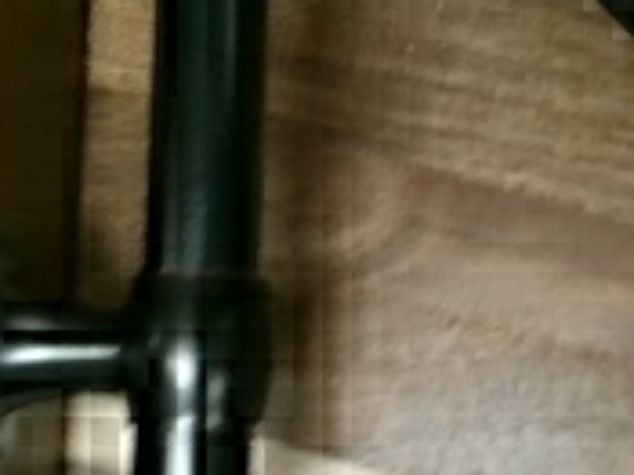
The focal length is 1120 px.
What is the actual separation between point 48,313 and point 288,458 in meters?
0.081

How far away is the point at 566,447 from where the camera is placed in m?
0.259

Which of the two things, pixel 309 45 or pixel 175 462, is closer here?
pixel 175 462

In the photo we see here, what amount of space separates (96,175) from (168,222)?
0.083m

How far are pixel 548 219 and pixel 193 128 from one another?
9.6 cm

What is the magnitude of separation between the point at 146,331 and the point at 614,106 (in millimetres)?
128

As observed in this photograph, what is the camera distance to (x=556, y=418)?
260 mm

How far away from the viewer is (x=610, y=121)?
0.267m

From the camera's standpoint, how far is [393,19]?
0.281m

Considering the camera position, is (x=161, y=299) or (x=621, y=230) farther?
(x=621, y=230)

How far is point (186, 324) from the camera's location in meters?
0.207

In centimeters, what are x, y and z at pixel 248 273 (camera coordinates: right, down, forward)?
(-1.3, 0.7, 21.1)

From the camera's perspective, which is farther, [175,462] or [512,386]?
[512,386]

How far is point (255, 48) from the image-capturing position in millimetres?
217

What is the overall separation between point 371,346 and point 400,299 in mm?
13

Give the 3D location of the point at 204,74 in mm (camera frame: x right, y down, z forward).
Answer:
(-21, -30, 215)

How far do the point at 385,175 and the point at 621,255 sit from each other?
6.1cm

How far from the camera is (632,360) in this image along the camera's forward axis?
25.9 cm

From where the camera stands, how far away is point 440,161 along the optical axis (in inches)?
10.79

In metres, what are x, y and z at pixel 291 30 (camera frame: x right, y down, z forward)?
(-0.006, -0.052, 0.286)

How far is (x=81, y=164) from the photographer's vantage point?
11.42 inches
